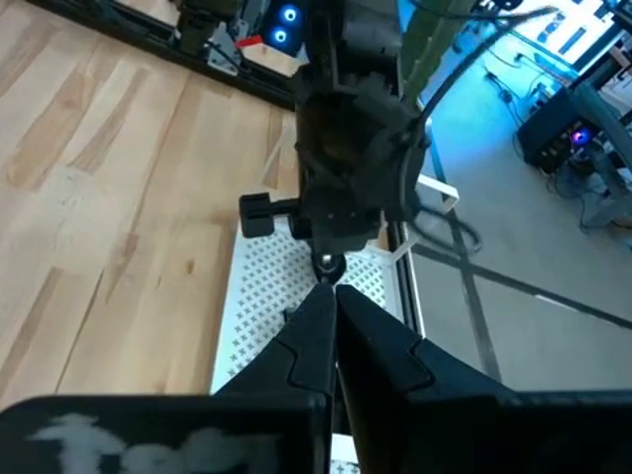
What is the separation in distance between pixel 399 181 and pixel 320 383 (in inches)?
10.92

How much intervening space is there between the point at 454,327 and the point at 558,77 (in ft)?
10.69

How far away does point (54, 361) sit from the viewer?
0.35 metres

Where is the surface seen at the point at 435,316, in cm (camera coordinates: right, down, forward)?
(52.9, 35.5, 193.0)

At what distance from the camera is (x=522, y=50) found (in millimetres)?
4430

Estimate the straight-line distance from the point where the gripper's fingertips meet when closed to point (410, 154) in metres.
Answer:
0.23

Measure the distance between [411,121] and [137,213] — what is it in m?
0.32

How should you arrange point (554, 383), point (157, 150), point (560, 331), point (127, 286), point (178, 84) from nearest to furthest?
point (127, 286) → point (157, 150) → point (178, 84) → point (554, 383) → point (560, 331)

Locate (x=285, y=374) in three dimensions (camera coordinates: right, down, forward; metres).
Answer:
(-0.005, 0.020, 0.063)

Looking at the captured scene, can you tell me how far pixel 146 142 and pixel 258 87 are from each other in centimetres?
24.3

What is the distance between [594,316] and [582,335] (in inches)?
10.54

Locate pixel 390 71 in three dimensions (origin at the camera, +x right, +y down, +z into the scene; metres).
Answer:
(0.062, -0.139, 0.362)

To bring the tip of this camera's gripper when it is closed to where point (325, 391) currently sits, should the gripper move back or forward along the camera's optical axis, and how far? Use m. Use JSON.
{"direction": "back", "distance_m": 0.050}

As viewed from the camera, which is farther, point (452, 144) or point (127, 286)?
point (452, 144)

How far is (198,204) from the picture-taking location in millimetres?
527

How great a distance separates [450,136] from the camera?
3.17 meters

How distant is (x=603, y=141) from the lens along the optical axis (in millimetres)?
3404

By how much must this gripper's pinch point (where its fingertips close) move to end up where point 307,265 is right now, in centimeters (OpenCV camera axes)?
(-1.8, 1.8, 43.9)

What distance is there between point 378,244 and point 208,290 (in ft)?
0.92

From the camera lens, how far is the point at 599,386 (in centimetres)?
219.0

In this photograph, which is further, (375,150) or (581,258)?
(581,258)

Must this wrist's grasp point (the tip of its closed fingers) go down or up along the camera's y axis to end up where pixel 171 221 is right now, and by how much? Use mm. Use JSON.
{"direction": "up", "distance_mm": 36}

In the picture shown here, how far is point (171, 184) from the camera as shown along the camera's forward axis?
0.53 metres

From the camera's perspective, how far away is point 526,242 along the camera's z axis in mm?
2718

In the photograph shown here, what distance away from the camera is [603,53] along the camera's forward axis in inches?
135.89

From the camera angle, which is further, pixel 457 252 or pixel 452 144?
pixel 452 144

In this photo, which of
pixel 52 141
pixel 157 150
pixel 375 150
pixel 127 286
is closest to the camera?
pixel 375 150
